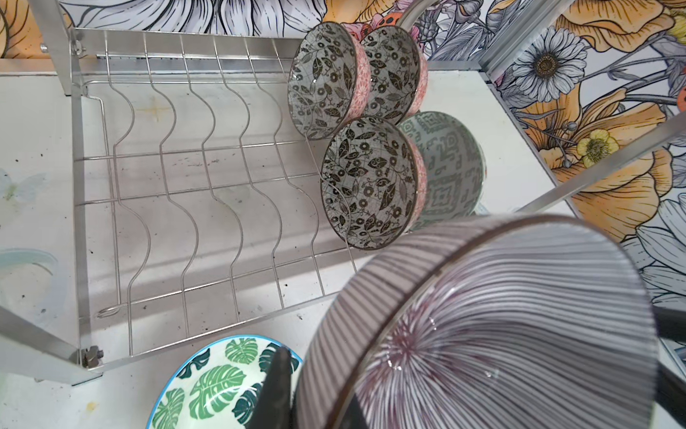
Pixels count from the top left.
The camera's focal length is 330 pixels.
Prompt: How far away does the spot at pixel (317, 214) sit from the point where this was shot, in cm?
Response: 37.1

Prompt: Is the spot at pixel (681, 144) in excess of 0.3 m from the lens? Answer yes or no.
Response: yes

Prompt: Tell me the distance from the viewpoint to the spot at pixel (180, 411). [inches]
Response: 9.2

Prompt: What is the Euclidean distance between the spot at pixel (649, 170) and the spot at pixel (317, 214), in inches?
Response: 21.1

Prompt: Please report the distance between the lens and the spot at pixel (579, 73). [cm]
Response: 59.7

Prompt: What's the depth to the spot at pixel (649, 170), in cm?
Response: 55.6

